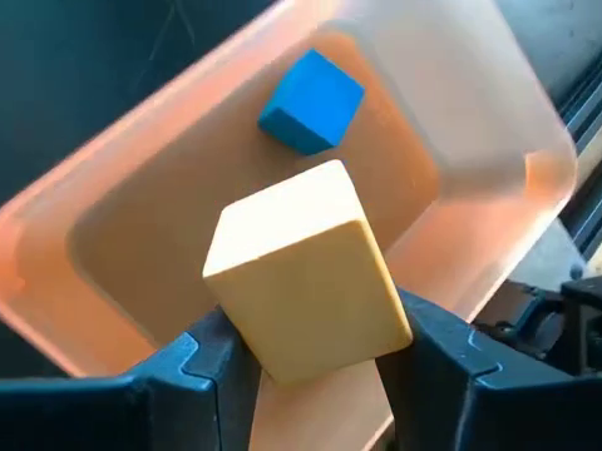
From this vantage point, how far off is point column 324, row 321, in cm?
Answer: Roughly 7.7 cm
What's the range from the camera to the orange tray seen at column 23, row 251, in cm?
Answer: Roughly 15.7 cm
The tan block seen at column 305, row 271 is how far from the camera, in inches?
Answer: Roughly 2.9 in
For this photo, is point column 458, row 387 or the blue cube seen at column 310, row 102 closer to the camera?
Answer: Point column 458, row 387
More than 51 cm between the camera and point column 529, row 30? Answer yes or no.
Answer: No
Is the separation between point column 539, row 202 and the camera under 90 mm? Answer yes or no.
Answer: No
